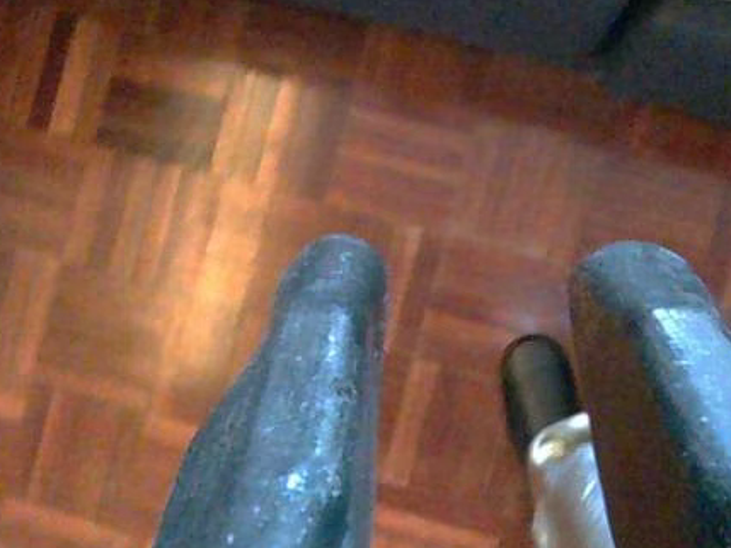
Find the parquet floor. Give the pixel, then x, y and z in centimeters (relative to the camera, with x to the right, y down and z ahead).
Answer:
(135, 271), at (-23.3, -0.4, 73.2)

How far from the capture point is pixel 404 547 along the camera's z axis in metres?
0.702

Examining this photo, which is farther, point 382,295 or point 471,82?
point 471,82

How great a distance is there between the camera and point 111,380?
736mm

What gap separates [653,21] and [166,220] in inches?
19.77

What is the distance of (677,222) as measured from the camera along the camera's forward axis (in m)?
0.661

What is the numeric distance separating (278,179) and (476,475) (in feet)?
1.173

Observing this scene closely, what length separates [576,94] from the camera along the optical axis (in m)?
0.670

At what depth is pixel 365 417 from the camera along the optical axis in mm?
69

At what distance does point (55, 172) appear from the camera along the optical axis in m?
0.748

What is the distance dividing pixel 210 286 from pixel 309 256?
25.29 inches

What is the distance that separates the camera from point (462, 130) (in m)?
0.691

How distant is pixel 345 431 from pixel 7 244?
30.93 inches

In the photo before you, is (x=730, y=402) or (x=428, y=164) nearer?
(x=730, y=402)

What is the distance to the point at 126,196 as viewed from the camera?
0.735m

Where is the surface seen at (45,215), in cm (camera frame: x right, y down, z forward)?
(-33.1, -6.2, 74.9)

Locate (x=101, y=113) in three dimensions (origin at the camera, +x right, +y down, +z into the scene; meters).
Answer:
(-0.274, -0.169, 0.740)
